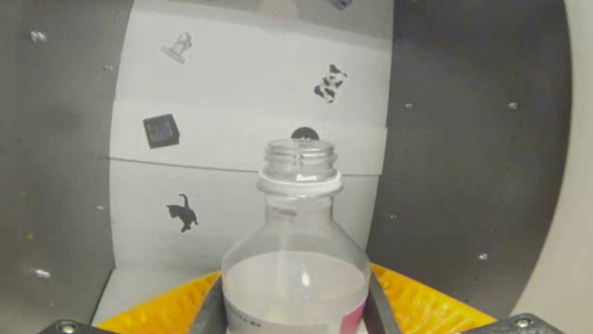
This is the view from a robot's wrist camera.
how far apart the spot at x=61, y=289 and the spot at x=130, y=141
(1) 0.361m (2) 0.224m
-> 2
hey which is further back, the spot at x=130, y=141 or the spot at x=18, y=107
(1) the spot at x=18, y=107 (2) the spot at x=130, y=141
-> 2
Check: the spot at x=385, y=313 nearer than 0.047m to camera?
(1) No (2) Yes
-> 1
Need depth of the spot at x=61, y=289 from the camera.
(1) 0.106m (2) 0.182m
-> 2
